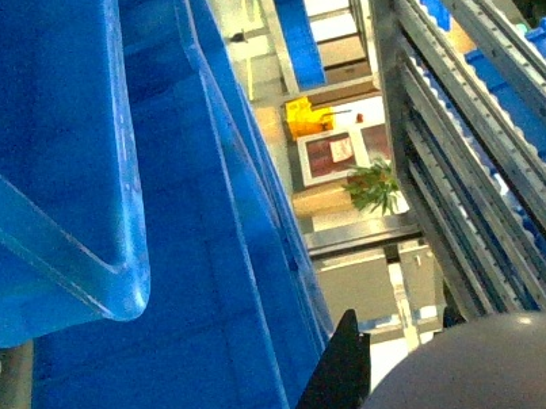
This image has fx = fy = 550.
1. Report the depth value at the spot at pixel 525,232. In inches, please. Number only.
33.5
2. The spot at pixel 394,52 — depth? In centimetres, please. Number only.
116.2
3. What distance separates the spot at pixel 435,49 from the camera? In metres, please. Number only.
0.976
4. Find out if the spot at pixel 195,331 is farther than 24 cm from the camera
Yes.
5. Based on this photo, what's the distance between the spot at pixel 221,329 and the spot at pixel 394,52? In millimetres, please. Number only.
943
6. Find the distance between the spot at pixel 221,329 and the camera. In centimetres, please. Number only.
37.5
